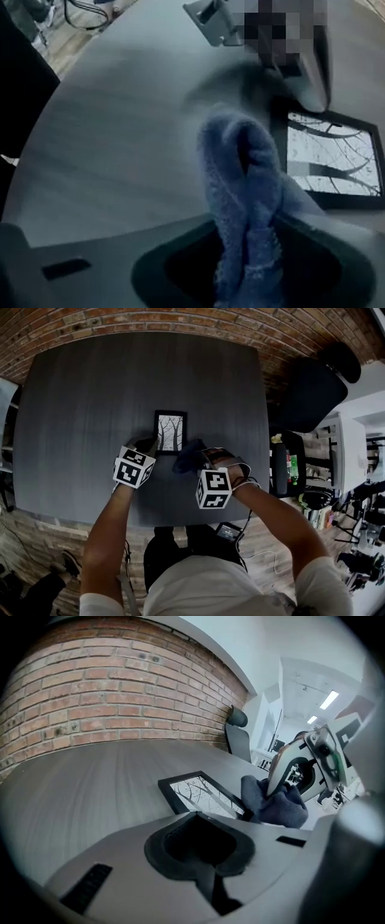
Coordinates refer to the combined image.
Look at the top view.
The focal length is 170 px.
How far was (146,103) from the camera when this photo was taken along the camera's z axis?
186 millimetres

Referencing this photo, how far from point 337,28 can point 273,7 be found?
0.364 m

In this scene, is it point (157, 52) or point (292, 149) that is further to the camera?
point (157, 52)

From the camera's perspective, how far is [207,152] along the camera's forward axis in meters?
0.099

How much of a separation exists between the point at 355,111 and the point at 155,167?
264 millimetres

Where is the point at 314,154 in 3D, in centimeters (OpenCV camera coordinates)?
(12.0, 0.3, 14.5)

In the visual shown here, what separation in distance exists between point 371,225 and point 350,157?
83 millimetres

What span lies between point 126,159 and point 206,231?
0.372ft

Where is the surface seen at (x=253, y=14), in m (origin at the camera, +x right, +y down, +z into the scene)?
(0.037, -0.101, 0.097)

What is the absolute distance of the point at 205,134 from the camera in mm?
101

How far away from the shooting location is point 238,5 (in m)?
0.096

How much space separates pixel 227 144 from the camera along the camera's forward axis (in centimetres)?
9.9

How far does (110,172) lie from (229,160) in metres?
0.116

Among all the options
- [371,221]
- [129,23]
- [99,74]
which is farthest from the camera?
[129,23]

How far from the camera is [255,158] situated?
100mm

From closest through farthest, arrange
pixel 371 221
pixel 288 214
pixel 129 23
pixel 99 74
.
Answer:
pixel 288 214 < pixel 371 221 < pixel 99 74 < pixel 129 23

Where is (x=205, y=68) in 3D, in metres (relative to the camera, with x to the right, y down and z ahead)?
(0.012, -0.103, 0.199)

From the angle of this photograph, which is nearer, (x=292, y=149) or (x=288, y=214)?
(x=288, y=214)

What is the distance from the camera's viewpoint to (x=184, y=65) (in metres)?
0.202

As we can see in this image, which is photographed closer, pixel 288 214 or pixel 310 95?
pixel 288 214

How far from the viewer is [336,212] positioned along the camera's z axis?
0.418 ft

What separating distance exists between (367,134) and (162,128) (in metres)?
0.246

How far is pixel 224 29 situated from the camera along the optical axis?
15.3cm
